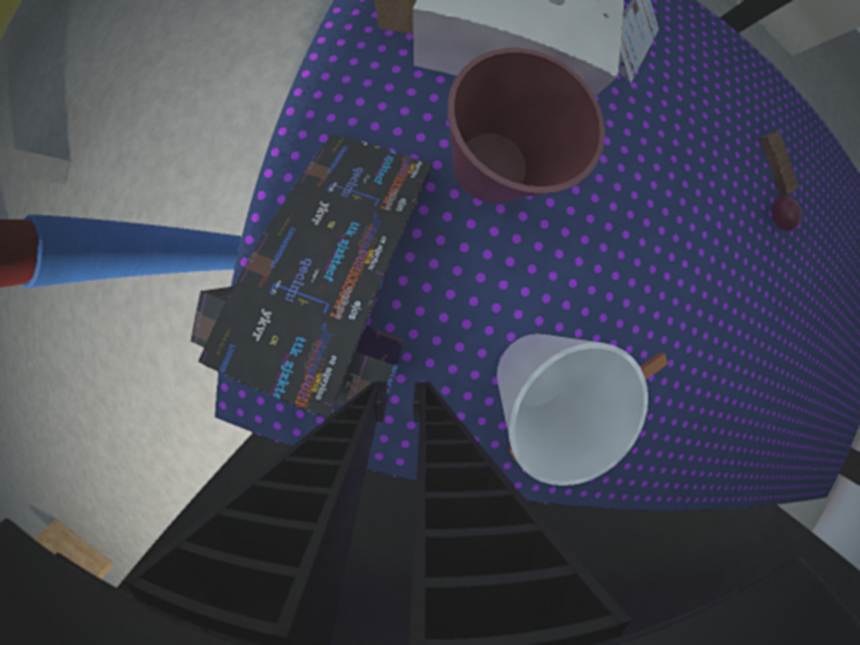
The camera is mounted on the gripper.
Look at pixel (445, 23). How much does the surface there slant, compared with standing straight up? ~0°
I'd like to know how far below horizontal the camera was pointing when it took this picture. ~81°
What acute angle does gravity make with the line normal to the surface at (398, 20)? ~90°
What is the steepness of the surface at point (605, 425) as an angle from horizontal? ~82°
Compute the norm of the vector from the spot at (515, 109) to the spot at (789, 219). ~0.33 m
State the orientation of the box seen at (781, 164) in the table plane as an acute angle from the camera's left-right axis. ~63°
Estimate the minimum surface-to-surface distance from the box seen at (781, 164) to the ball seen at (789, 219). ~0.01 m
